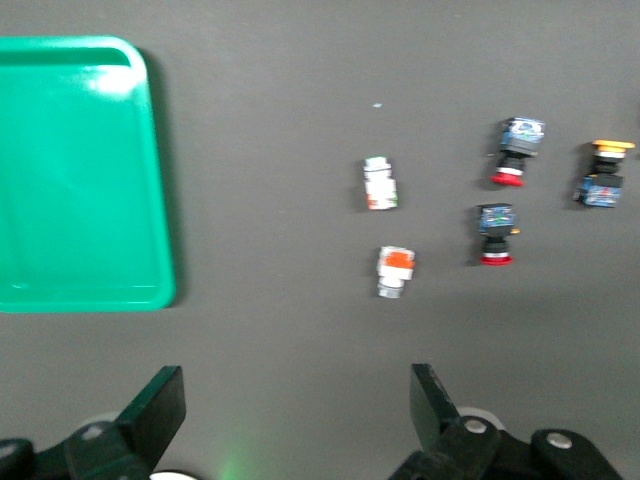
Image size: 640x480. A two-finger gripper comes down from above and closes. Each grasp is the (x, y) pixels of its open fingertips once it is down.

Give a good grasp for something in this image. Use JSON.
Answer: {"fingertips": [[370, 267], [413, 273]]}

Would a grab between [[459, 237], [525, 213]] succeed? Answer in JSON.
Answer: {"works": true}

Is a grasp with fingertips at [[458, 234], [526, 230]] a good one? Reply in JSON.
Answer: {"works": true}

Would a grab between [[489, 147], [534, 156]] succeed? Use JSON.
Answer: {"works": true}

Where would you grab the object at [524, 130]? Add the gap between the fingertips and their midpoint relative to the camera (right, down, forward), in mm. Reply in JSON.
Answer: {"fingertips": [[501, 188], [519, 113]], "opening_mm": 90, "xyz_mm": [228, -112, 469]}

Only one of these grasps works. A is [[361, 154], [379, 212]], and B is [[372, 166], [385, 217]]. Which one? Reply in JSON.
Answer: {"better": "A", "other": "finger_hits_object"}

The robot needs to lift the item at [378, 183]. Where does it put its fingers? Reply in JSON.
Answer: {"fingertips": [[357, 185], [397, 177]]}

